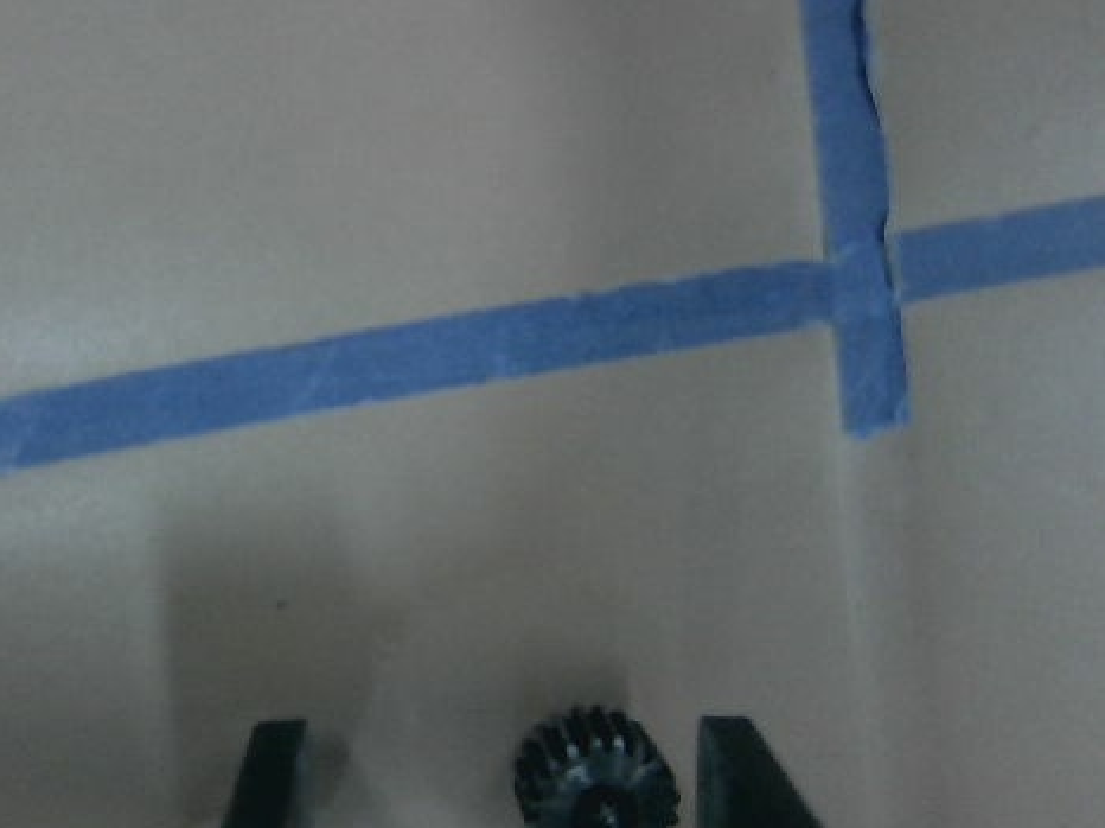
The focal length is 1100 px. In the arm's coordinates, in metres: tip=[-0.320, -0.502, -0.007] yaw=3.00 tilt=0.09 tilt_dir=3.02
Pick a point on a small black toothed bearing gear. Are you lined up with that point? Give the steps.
Small black toothed bearing gear: pixel (598, 795)
Where the gripper would land: (502, 776)
Gap right in the picture ~ 0.012 m
Gap up in the picture ~ 0.001 m
Picture right, in the arm's axes = (cos(yaw), sin(yaw)) = (cos(3.00), sin(3.00)) = (-0.990, 0.141)
Picture up, in the arm's axes = (-sin(yaw), cos(yaw)) = (-0.141, -0.990)
Move = gap right * picture right + gap up * picture up = 0.012 * (-0.990, 0.141) + 0.001 * (-0.141, -0.990) = (-0.012, 0.001) m
Target = tip + move = (-0.320, -0.502) + (-0.012, 0.001) = (-0.332, -0.501) m
Distance to move = sqrt((-0.012)**2 + 0.001**2) = 0.012 m
Lined up (within 0.02 m)? 0.012 < 0.02, so yes
